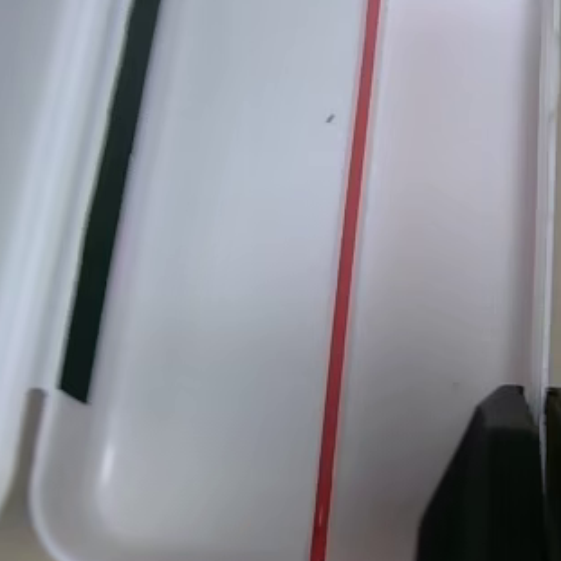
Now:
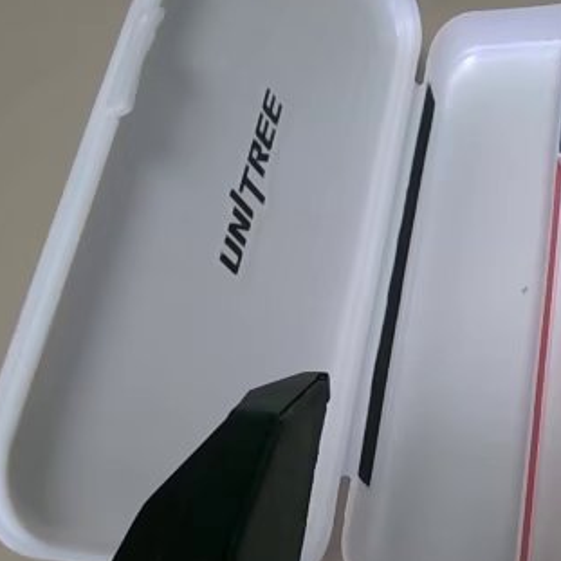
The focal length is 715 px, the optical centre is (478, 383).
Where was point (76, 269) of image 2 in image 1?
out of view
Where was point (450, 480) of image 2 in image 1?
[213, 394]
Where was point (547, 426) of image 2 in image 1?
[360, 311]
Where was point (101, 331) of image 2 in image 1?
out of view
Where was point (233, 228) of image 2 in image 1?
out of view
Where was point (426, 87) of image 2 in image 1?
out of view
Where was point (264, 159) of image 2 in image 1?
out of view
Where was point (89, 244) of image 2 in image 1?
out of view
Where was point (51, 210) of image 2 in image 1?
out of view
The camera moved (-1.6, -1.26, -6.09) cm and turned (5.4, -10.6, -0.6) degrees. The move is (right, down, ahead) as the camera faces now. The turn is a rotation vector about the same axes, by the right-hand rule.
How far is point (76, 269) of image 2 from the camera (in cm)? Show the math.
In image 1: out of view, so can't triangulate
Depth by eye: about 14.0 cm
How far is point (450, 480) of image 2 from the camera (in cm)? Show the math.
In image 1: (213, 394)
Lens distortion: small
Without the rotation = (213, 394) rotated by (-5.4, 10.6, 0.6) degrees = (354, 458)
Shift in x = 354 - 450 = -96 px
Pixels from centre = 354 - 478 = -124 px
Depth = (focal length * move right - pixels from centre * move ahead) / shift = (715 * (-1.6) - (-124) * (-6.09)) / (-96) = (-1144 - 755.16) / (-96) = -1899.16 / (-96) = 19.8 cm
